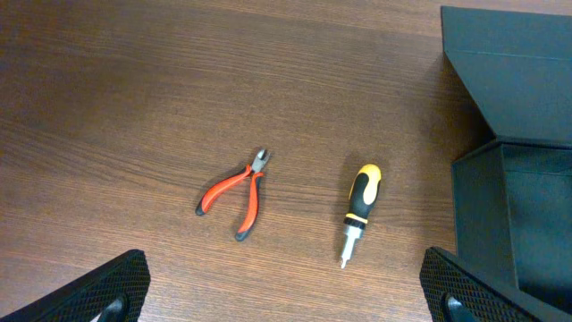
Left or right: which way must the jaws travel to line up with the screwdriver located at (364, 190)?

right

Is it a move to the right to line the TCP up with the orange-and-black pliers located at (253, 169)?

No

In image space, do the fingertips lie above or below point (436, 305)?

Above

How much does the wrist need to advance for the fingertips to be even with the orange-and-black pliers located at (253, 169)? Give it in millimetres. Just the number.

236

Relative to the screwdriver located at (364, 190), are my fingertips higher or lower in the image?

Lower

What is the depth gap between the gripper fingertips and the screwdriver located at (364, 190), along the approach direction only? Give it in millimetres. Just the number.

204

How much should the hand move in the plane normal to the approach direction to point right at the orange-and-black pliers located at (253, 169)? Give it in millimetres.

left 39, down 89

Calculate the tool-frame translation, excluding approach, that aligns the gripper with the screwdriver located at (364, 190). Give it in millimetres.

right 87, down 99

